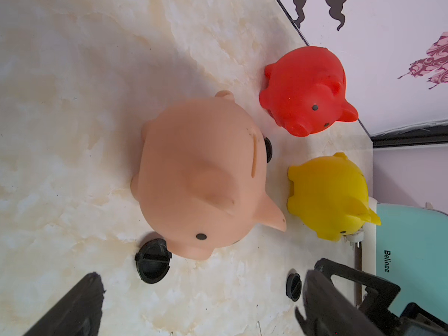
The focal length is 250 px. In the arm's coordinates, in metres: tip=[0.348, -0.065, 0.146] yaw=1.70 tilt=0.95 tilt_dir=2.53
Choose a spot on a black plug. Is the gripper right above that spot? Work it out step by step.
Black plug: at (153, 265)
Going straight down, the gripper lands at: (81, 240)
Gap right in the picture ≈ 0.063 m
Gap up in the picture ≈ -0.027 m
Picture right, in the arm's axes = (cos(yaw), sin(yaw)) = (cos(1.70), sin(1.70)) = (-0.129, 0.992)
Picture up, in the arm's axes = (-sin(yaw), cos(yaw)) = (-0.992, -0.129)
Move = gap right * picture right + gap up * picture up = 0.063 * (-0.129, 0.992) + (-0.027) * (-0.992, -0.129) = (0.019, 0.066) m
Target = tip + move = (0.348, -0.065) + (0.019, 0.066) = (0.367, 0.001) m
Distance to move = sqrt(0.019^2 + 0.066^2) = 0.069 m
Lined up (within 0.02 m)? 0.069 >= 0.02, so no
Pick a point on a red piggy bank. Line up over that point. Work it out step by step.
Red piggy bank: at (304, 89)
Going straight down, the gripper lands at: (81, 240)
Gap right in the picture ≈ 0.231 m
Gap up in the picture ≈ 0.153 m
Picture right, in the arm's axes = (cos(yaw), sin(yaw)) = (cos(1.70), sin(1.70)) = (-0.129, 0.992)
Picture up, in the arm's axes = (-sin(yaw), cos(yaw)) = (-0.992, -0.129)
Move = gap right * picture right + gap up * picture up = 0.231 * (-0.129, 0.992) + 0.153 * (-0.992, -0.129) = (-0.182, 0.209) m
Target = tip + move = (0.348, -0.065) + (-0.182, 0.209) = (0.166, 0.144) m
Distance to move = sqrt((-0.182)^2 + 0.209^2) = 0.277 m
Lined up before the move (within 0.02 m)? 0.277 >= 0.02, so no
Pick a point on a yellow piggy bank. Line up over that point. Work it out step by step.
Yellow piggy bank: at (329, 196)
Going straight down, the gripper lands at: (81, 240)
Gap right in the picture ≈ 0.307 m
Gap up in the picture ≈ 0.028 m
Picture right, in the arm's axes = (cos(yaw), sin(yaw)) = (cos(1.70), sin(1.70)) = (-0.129, 0.992)
Picture up, in the arm's axes = (-sin(yaw), cos(yaw)) = (-0.992, -0.129)
Move = gap right * picture right + gap up * picture up = 0.307 * (-0.129, 0.992) + 0.028 * (-0.992, -0.129) = (-0.067, 0.301) m
Target = tip + move = (0.348, -0.065) + (-0.067, 0.301) = (0.281, 0.236) m
Distance to move = sqrt((-0.067)^2 + 0.301^2) = 0.308 m
Lined up before the move (within 0.02 m)? 0.308 >= 0.02, so no
